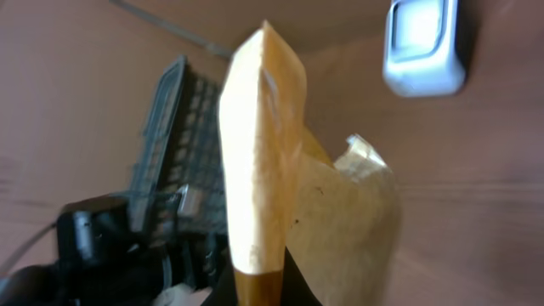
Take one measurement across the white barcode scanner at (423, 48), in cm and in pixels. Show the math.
Actual span ≈ 8.8 cm
Edges: (385, 48), (455, 48)
Apparent span = 455 − 385 = 70 px
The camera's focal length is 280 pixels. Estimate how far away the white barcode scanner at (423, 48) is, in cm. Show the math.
Depth = focal length × actual span ÷ apparent span = 280 × 8.8 ÷ 70 = 35.2 cm
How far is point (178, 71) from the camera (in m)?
0.553
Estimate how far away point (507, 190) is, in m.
0.298
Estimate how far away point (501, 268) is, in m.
0.287
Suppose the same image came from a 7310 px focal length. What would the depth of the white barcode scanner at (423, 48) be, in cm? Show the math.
Depth = focal length × actual span ÷ apparent span = 7310 × 8.8 ÷ 70 = 919.0 cm
